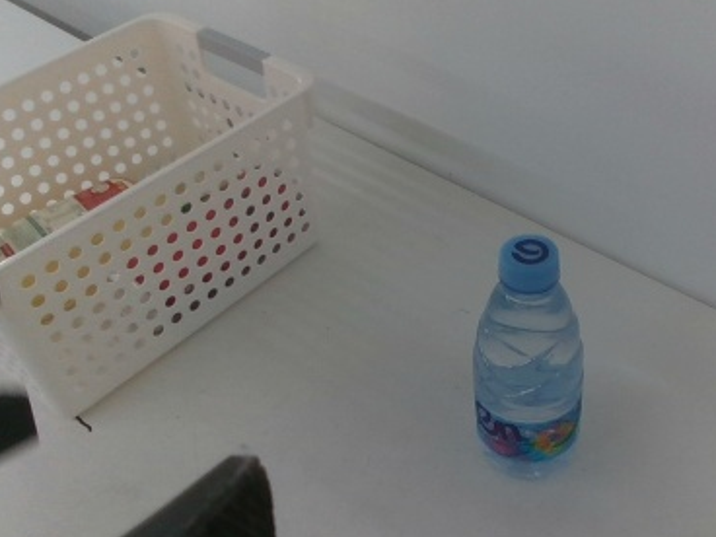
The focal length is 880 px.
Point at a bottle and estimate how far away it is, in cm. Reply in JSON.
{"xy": [526, 349], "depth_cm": 47.1}
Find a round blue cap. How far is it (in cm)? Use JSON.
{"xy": [530, 251], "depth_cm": 45.1}
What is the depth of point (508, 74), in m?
0.660
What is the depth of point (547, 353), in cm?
47.3
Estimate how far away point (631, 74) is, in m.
0.591
